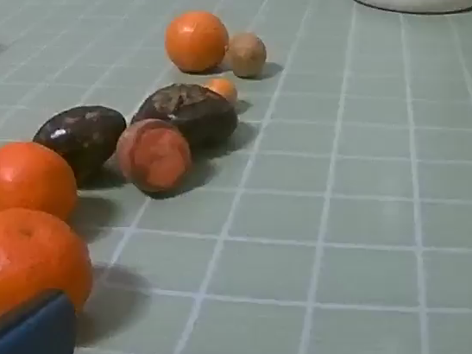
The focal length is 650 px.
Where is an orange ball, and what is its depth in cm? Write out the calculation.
Pixel: (194, 39)
Edges: (165, 42), (228, 42)
Span in the image = 228 - 165 = 63 px
Physical span ~ 3.9 cm
Distance from the camera = focal length * physical span / span in the image = 650 * 3.9 / 63 = 40.2 cm
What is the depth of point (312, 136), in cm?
32.5
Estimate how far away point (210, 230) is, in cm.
25.3
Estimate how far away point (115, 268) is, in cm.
23.2
